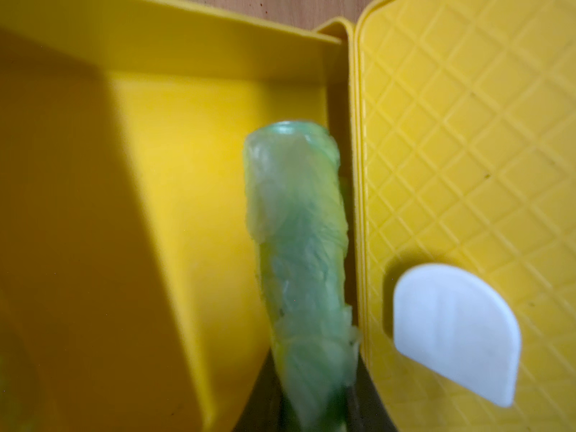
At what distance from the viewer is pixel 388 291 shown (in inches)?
3.99

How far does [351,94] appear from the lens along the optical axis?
0.298ft

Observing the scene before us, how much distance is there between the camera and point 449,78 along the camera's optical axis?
0.066 metres

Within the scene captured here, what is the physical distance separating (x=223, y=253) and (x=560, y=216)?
0.139 m

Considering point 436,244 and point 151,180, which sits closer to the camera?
point 436,244

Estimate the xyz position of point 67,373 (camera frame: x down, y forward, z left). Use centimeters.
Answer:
(6.1, 10.7, 9.1)

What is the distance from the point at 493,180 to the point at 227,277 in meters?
0.133

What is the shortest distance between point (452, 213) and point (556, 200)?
0.023m

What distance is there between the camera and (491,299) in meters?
0.065

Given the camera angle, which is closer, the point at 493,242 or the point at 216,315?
the point at 493,242

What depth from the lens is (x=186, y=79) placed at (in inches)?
4.57

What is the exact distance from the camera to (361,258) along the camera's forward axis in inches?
4.25

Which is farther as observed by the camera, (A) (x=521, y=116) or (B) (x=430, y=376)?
(B) (x=430, y=376)

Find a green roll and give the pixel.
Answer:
(298, 242)

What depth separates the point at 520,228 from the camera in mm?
62

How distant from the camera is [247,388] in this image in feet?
0.554

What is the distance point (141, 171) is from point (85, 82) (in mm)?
35

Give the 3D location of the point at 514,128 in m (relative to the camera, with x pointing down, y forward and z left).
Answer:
(-0.021, 0.058, -0.059)
